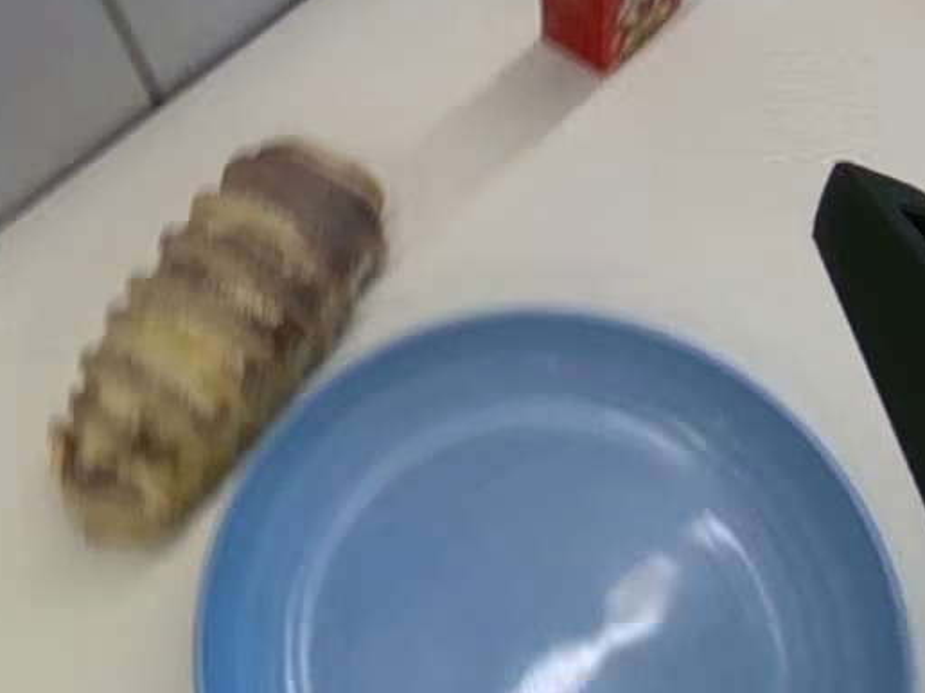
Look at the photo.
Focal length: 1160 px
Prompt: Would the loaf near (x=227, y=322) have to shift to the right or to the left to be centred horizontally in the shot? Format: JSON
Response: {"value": "right"}

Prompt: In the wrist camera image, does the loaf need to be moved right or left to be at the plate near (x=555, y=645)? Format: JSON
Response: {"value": "right"}

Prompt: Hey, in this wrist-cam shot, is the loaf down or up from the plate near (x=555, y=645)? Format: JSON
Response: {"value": "up"}

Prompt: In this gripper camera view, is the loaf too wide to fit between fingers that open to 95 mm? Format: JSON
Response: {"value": false}

